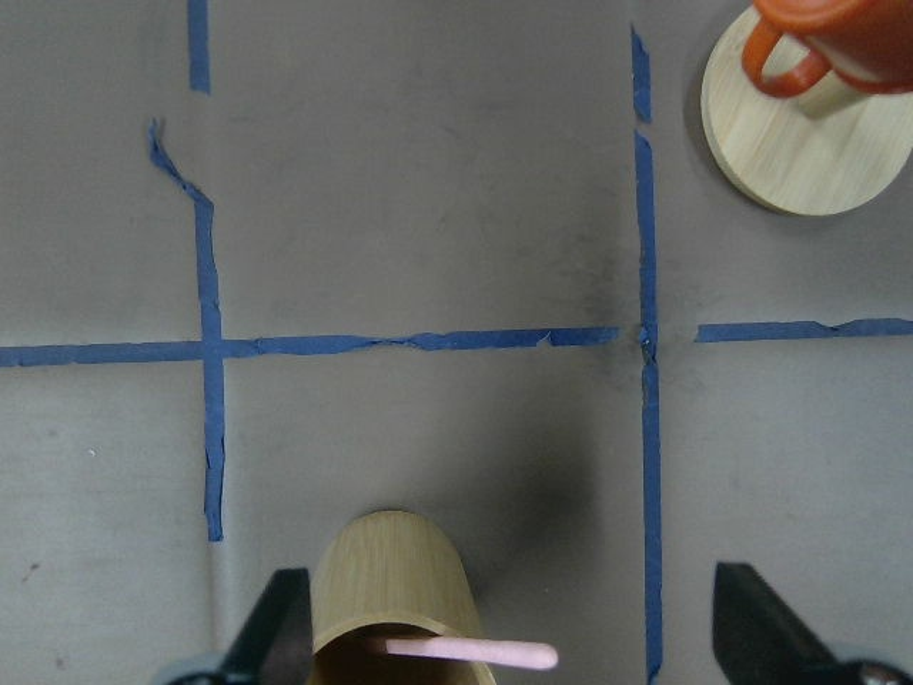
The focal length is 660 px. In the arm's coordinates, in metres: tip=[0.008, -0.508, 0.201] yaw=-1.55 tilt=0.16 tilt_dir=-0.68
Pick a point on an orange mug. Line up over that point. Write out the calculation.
Orange mug: pixel (860, 39)
Going straight down, the gripper lands at: (446, 460)
Gap right in the picture ≈ 0.136 m
Gap up in the picture ≈ 0.165 m
Picture right, in the arm's axes = (cos(yaw), sin(yaw)) = (cos(-1.55), sin(-1.55)) = (0.021, -1.000)
Picture up, in the arm's axes = (-sin(yaw), cos(yaw)) = (1.000, 0.021)
Move = gap right × picture right + gap up × picture up = 0.136 × (0.021, -1.000) + 0.165 × (1.000, 0.021) = (0.168, -0.133) m
Target = tip + move = (0.008, -0.508) + (0.168, -0.133) = (0.176, -0.641) m
Distance to move = √(0.168² + (-0.133)²) = 0.214 m
Lined up already (within 0.02 m)? 0.214 ≥ 0.02, so no
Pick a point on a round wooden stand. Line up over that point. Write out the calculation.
Round wooden stand: pixel (816, 153)
Going straight down, the gripper lands at: (446, 460)
Gap right in the picture ≈ 0.204 m
Gap up in the picture ≈ 0.165 m
Picture right, in the arm's axes = (cos(yaw), sin(yaw)) = (cos(-1.55), sin(-1.55)) = (0.021, -1.000)
Picture up, in the arm's axes = (-sin(yaw), cos(yaw)) = (1.000, 0.021)
Move = gap right × picture right + gap up × picture up = 0.204 × (0.021, -1.000) + 0.165 × (1.000, 0.021) = (0.169, -0.201) m
Target = tip + move = (0.008, -0.508) + (0.169, -0.201) = (0.177, -0.709) m
Distance to move = √(0.169² + (-0.201)²) = 0.263 m
Lined up already (within 0.02 m)? 0.263 ≥ 0.02, so no
